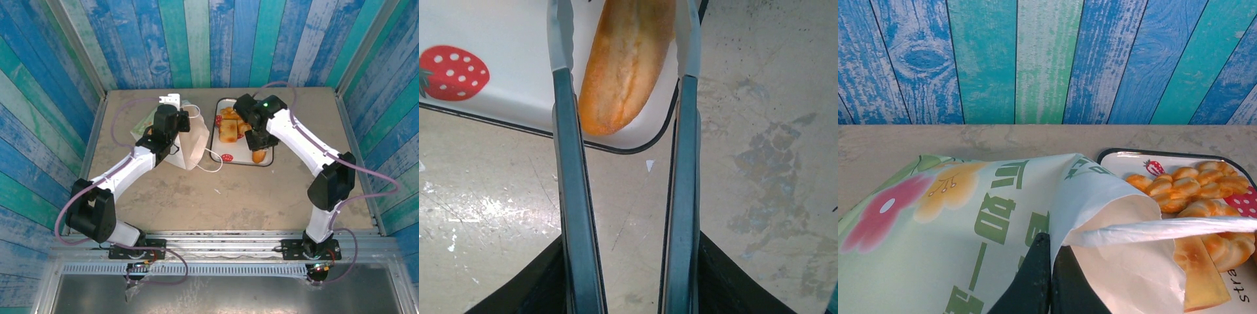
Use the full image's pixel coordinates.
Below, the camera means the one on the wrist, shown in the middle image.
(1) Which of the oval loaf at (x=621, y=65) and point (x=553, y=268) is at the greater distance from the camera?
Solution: The oval loaf at (x=621, y=65)
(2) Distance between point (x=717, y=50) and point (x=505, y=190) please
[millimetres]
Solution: 254 mm
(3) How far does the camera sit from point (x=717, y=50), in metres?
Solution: 0.260 m
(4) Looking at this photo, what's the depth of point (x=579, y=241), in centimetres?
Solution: 7.4 cm
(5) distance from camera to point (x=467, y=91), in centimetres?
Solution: 21.6 cm
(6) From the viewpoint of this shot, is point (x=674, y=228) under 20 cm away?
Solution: Yes
